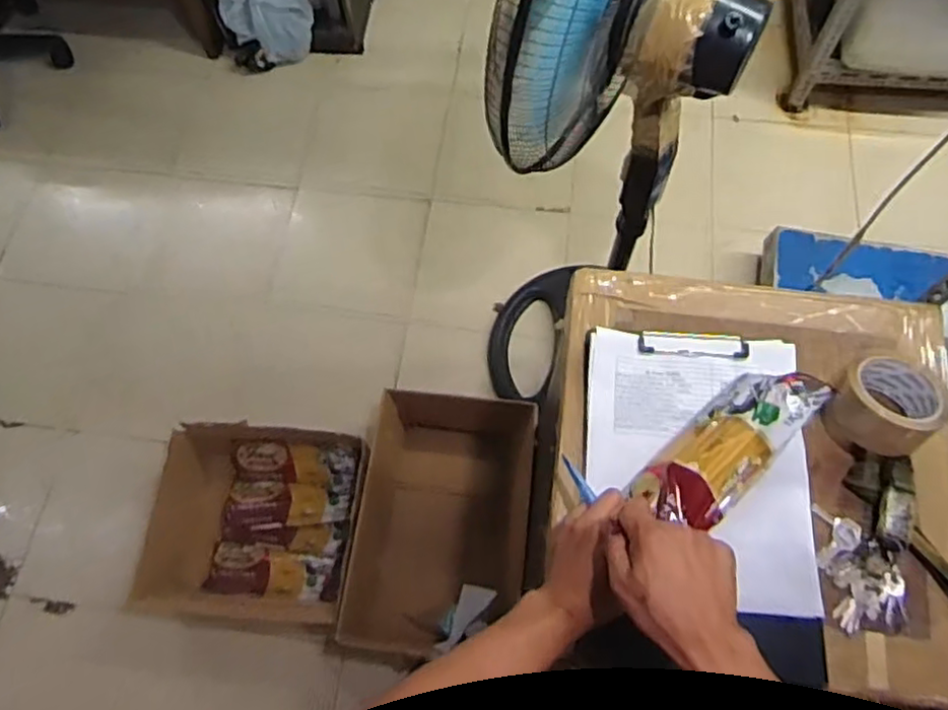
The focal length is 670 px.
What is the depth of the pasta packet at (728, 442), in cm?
66.5
